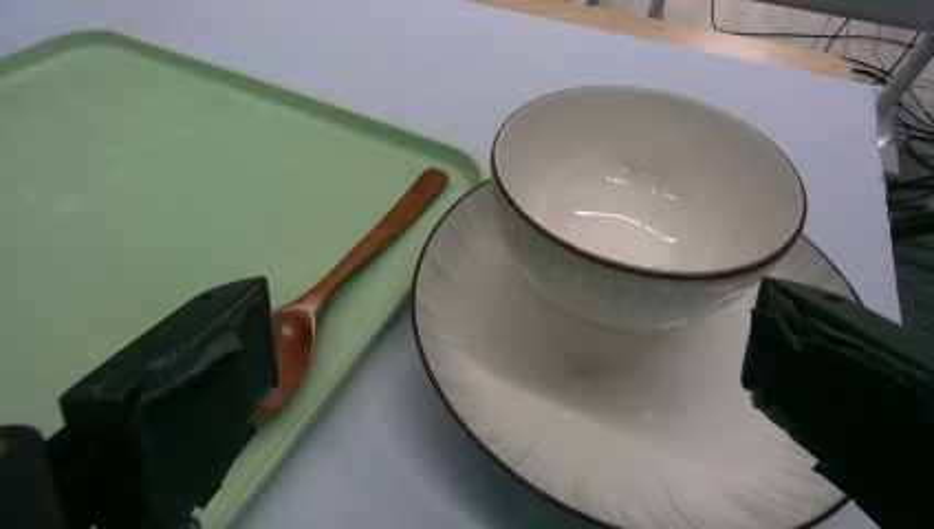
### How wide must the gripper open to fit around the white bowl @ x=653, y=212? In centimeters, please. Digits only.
10.7

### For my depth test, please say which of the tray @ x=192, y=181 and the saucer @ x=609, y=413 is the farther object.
tray

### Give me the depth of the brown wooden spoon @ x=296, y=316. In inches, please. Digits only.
8.1

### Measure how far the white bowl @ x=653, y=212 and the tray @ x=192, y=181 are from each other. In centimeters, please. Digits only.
25.5

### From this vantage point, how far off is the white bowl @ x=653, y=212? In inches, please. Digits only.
9.0

